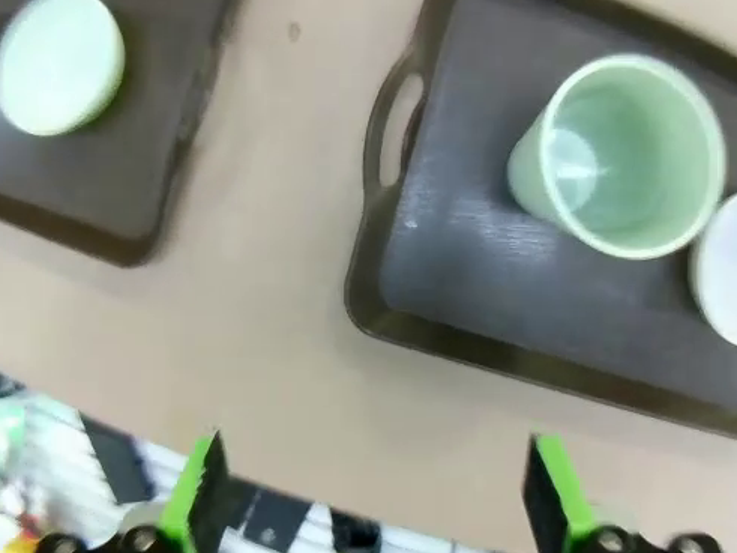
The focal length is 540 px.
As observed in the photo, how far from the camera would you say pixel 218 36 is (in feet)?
1.254

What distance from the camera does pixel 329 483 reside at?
0.427 m

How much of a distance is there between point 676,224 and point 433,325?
202 mm

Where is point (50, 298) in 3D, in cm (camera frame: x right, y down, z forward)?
(-28.3, 1.7, 43.0)

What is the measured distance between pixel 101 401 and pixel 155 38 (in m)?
0.313

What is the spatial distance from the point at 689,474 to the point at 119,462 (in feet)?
2.030

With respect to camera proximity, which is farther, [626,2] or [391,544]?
[391,544]

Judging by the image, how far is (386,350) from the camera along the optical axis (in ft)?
1.333

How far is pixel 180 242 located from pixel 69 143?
136mm

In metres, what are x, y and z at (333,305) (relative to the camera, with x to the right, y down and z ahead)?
(-0.026, 0.022, 0.406)

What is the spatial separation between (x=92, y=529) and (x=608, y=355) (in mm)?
683

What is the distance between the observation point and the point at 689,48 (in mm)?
338

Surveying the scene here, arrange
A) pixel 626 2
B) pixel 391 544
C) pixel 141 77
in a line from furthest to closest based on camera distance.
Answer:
pixel 391 544 → pixel 141 77 → pixel 626 2

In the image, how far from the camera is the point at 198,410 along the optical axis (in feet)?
1.408

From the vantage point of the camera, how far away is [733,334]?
327 millimetres

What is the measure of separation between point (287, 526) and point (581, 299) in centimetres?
41.8

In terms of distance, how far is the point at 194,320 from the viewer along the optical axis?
0.418 metres

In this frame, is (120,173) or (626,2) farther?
(120,173)

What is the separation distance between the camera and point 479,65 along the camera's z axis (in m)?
0.367

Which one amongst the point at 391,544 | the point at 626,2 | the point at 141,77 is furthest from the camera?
the point at 391,544

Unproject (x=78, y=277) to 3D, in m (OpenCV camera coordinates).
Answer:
(-0.248, -0.001, 0.424)

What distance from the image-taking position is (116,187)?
406mm

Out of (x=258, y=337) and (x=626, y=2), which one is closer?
(x=626, y=2)
